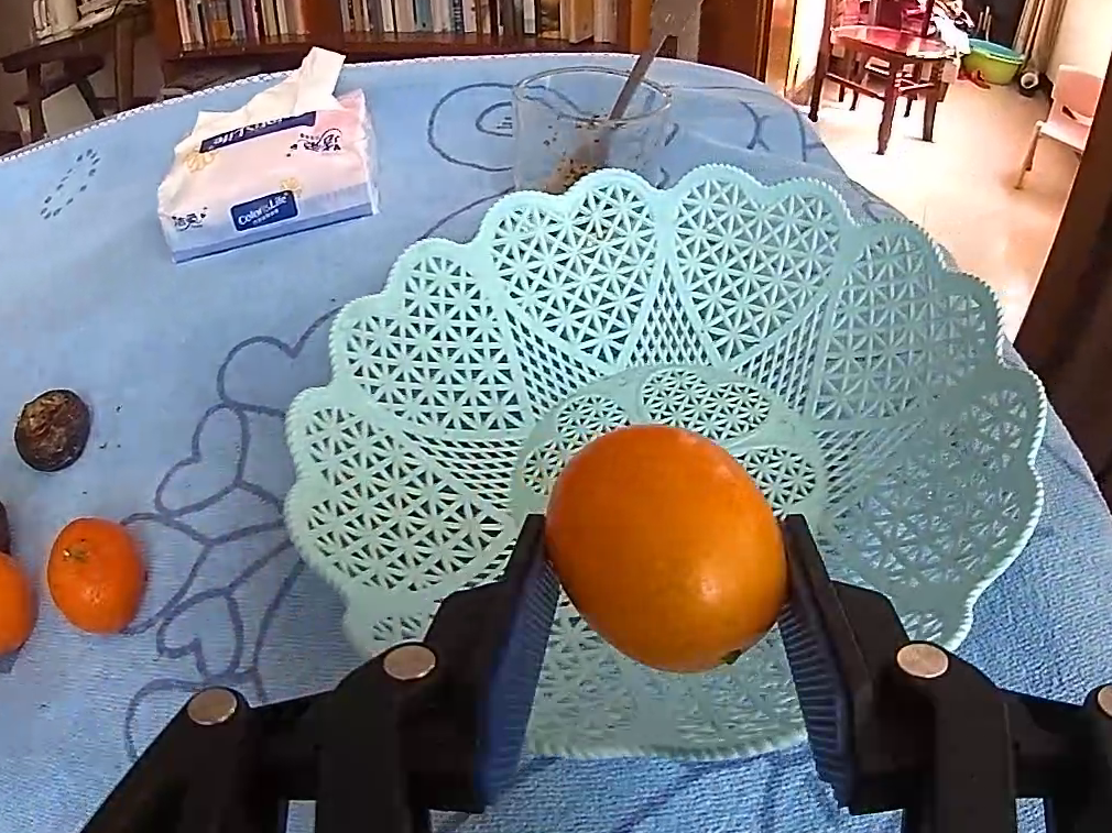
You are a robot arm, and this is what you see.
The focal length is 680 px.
Prompt: Does the orange at (664, 540) measure over 2 centimetres across?
[A] Yes
[B] No
Response: A

Prompt: Toward the mint lattice basket at (725, 307): does the orange at (664, 540) go closer to the camera or farther from the camera?
[A] farther
[B] closer
Response: A

Prompt: If we moved the mint lattice basket at (725, 307) instead of the camera, which way sideways would it need to go to be horizontally centred in the photo?
[A] left
[B] right
Response: A

